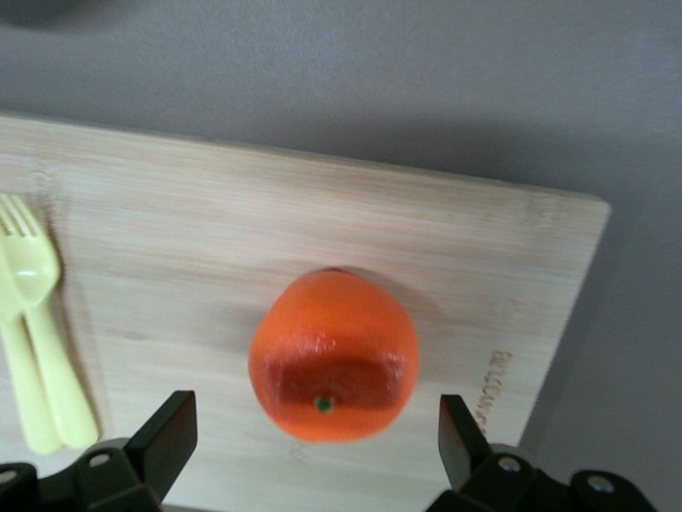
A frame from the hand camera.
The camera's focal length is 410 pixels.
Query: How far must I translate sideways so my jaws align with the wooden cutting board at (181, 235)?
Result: 6.8cm to the left.
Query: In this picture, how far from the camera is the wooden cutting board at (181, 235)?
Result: Approximately 19.8cm.
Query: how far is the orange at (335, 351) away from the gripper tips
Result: Approximately 2.8cm.
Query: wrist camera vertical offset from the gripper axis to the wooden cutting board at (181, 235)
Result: 7.1cm up.
